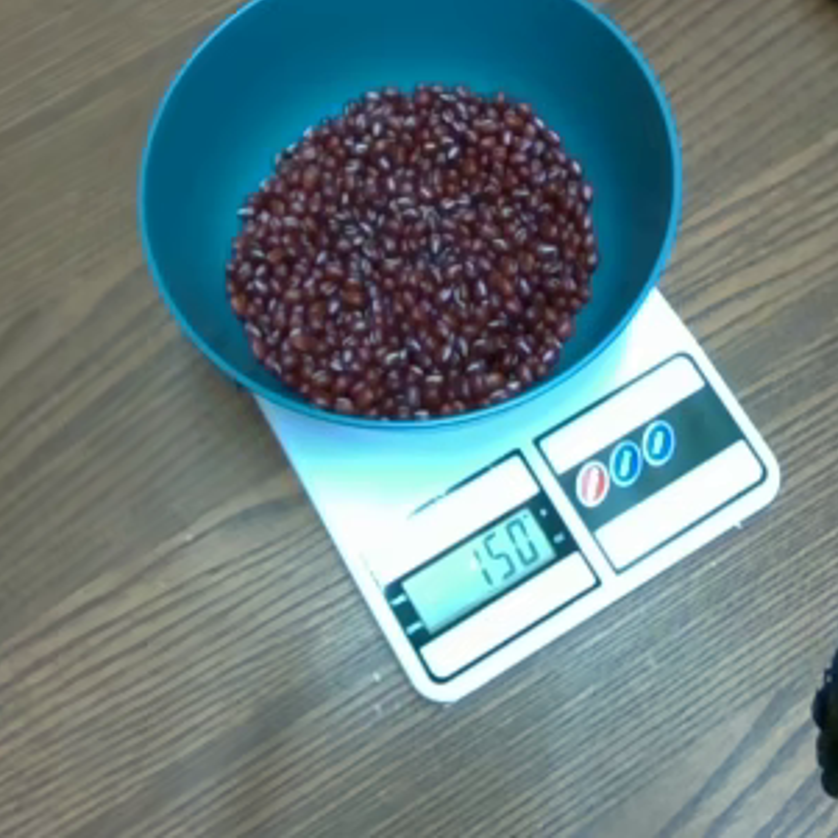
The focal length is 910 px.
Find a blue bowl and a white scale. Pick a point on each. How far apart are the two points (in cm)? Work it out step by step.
Blue bowl: pixel (399, 18), depth ≈ 32.7 cm
White scale: pixel (505, 519), depth ≈ 32.2 cm
Gap across the image ≈ 18.4 cm
Depth gap = 32.7 - 32.2 = 0.5 cm
Total distance = √(gap across the image² + depth gap²) = √(18.4² + 0.5²) = 18.4 cm
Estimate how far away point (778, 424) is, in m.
0.347
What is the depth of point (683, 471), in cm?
32.5
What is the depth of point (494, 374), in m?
0.299
